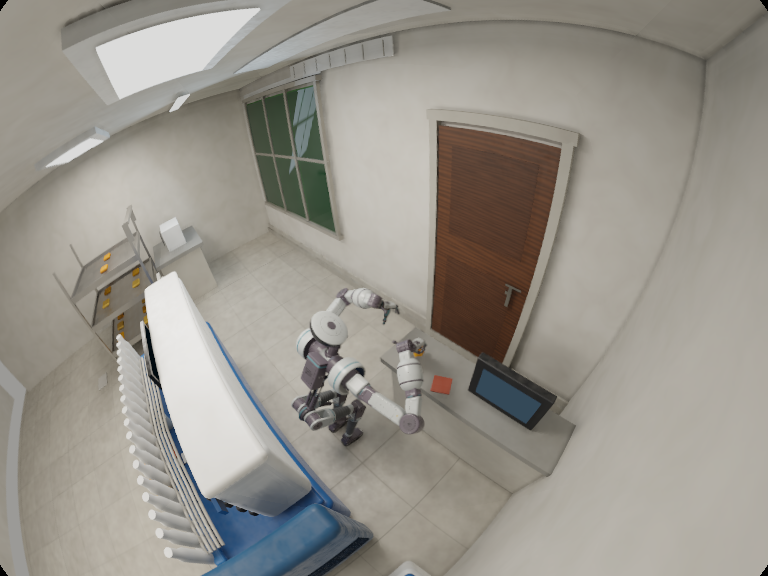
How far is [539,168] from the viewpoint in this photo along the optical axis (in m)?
1.485

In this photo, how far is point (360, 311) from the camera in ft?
11.991

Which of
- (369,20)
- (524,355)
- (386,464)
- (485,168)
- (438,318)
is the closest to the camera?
(369,20)

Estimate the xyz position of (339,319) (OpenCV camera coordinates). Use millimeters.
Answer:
(-278, 196, 1759)

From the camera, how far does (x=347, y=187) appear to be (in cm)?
311.7

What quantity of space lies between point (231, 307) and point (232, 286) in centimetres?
56.2

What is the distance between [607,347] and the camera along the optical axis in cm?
170.1

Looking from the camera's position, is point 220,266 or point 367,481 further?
point 220,266

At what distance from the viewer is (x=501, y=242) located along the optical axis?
6.502 ft

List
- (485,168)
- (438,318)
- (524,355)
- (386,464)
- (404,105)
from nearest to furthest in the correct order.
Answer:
1. (485,168)
2. (404,105)
3. (386,464)
4. (524,355)
5. (438,318)

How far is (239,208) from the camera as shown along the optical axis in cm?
499.3

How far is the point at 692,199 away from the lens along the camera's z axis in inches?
29.13

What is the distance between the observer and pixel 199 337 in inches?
53.72

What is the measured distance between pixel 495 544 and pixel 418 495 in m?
0.912

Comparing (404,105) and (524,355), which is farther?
(524,355)

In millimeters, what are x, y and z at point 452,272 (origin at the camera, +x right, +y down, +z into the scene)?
(617, -140, 2519)

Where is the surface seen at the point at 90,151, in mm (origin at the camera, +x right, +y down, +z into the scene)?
(-4634, -2155, 2387)

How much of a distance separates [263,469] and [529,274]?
2044 mm

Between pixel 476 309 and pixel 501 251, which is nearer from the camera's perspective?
pixel 501 251

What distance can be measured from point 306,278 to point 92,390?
13.552 ft

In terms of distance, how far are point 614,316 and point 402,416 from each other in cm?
162.9

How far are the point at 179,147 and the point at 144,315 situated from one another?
2849mm

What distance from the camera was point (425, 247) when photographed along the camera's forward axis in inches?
106.90
